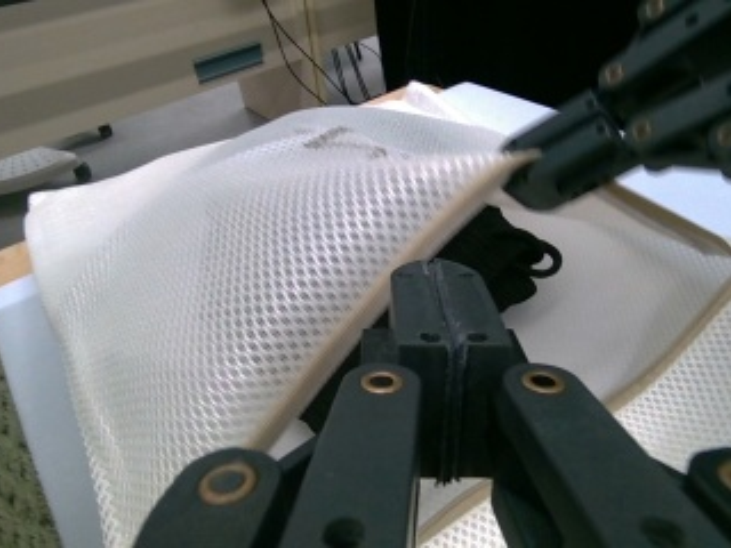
| pixel (268, 55) distance to camera | 148 cm |
| camera-nearest of pixel (492, 106) and pixel (720, 418) | Pixel (720, 418) |
| pixel (574, 302) observed depth | 29 cm |
| pixel (492, 106)–pixel (268, 55) distance | 115 cm |
